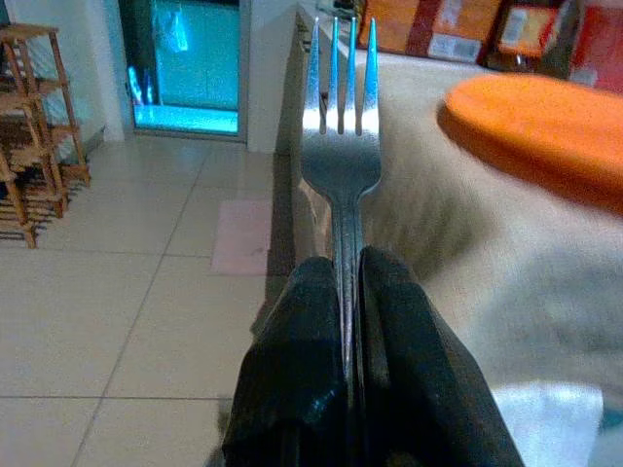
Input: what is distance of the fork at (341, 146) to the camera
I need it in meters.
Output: Roughly 0.124 m.
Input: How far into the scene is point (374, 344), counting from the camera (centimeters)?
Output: Roughly 6.6 cm.
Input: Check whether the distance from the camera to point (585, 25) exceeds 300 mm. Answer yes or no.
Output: Yes.
